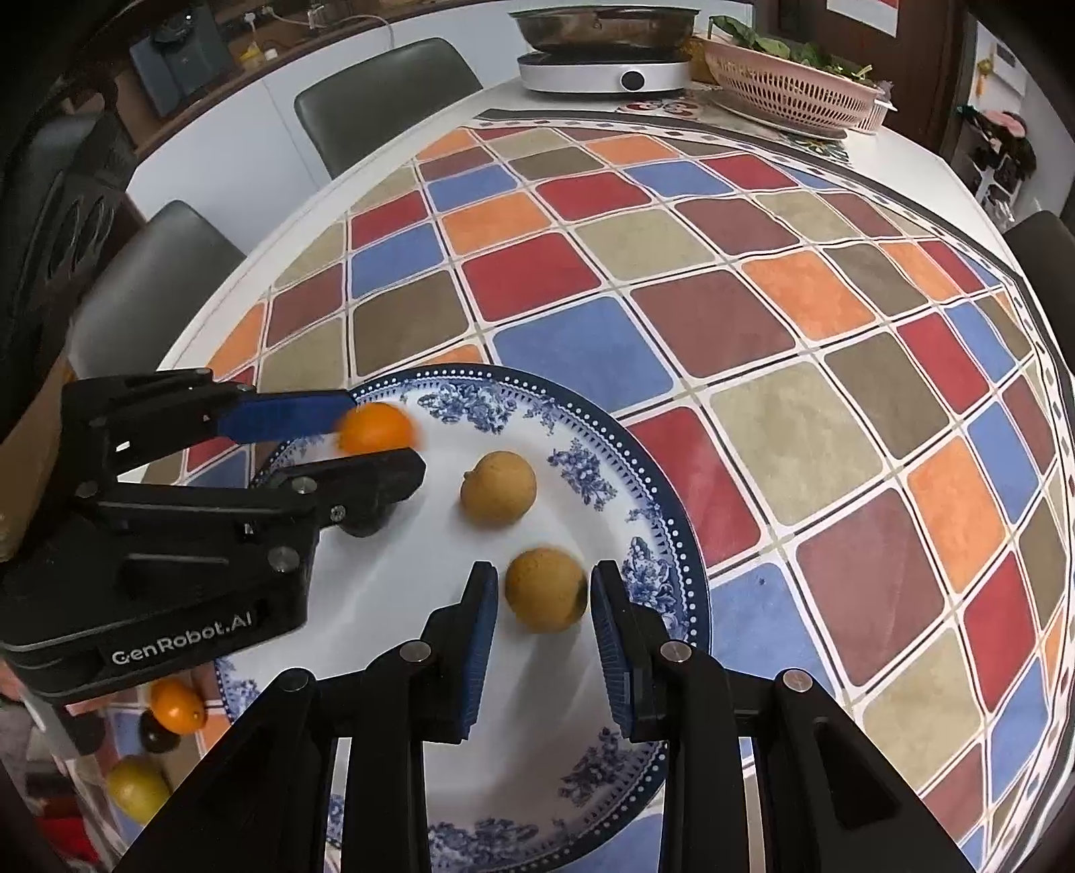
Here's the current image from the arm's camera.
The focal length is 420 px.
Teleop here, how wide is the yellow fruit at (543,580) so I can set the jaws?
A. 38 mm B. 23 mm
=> B.
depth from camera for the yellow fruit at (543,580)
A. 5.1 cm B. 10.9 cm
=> B.
